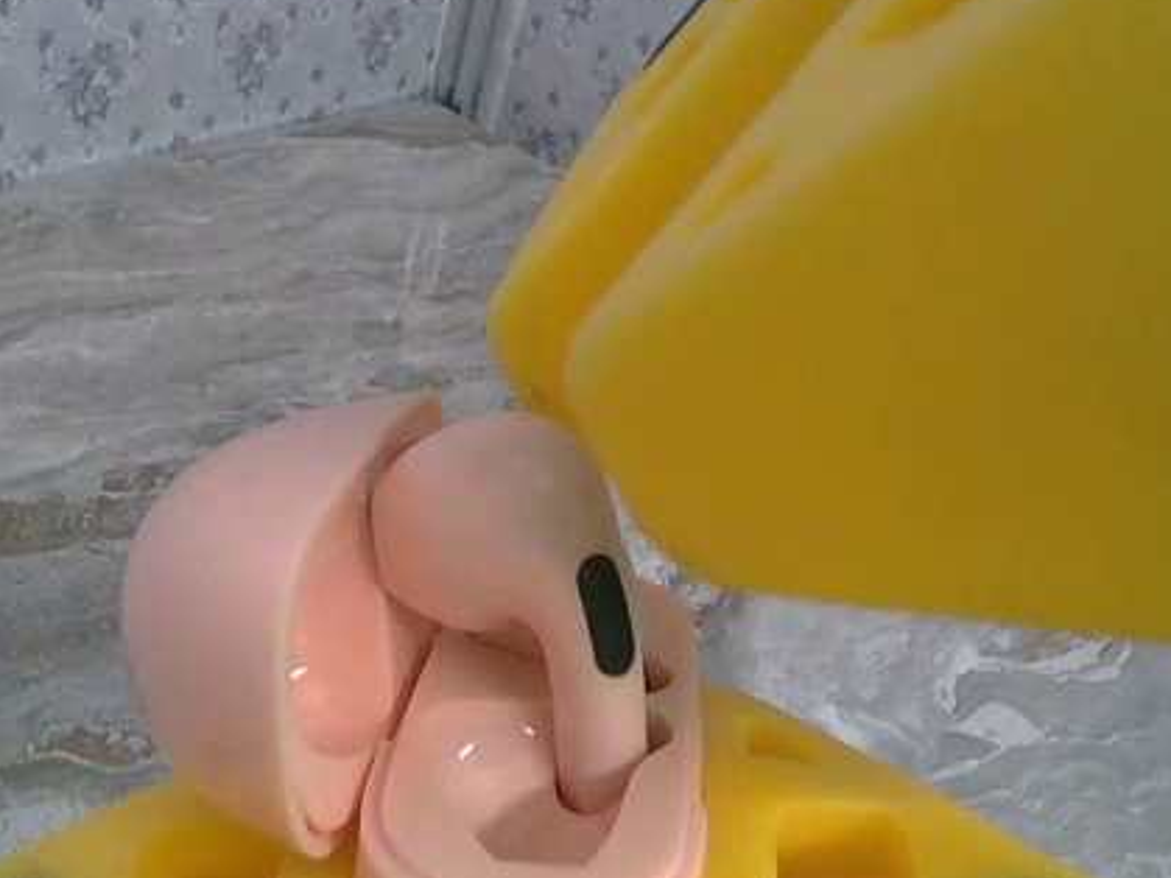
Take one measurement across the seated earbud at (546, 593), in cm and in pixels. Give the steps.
Actual size ~ 2.2 cm
Edges: (419, 442), (644, 710)
Size in the image = sqrt((644 - 419)**2 + (710 - 442)**2) = 350 px
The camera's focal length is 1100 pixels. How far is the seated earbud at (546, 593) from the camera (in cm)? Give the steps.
Depth = focal length * actual size / size in the image = 1100 * 2.2 / 350 = 6.9 cm
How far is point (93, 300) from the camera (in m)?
0.495
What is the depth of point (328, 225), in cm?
60.5
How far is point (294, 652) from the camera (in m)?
0.057
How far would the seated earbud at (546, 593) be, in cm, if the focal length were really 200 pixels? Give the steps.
Depth = focal length * actual size / size in the image = 200 * 2.2 / 350 = 1.3 cm
